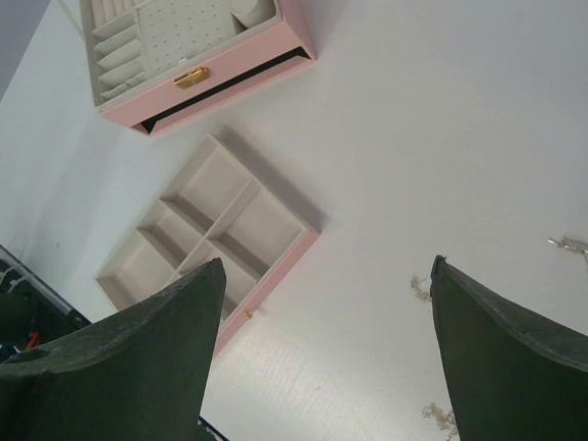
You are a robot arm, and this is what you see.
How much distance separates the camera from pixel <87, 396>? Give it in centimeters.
6.8
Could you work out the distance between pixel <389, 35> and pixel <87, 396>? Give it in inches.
17.9
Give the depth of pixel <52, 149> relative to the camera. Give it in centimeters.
62.4
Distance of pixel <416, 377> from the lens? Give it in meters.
0.389
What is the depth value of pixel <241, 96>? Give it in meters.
0.510
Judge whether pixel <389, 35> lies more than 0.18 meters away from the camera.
yep
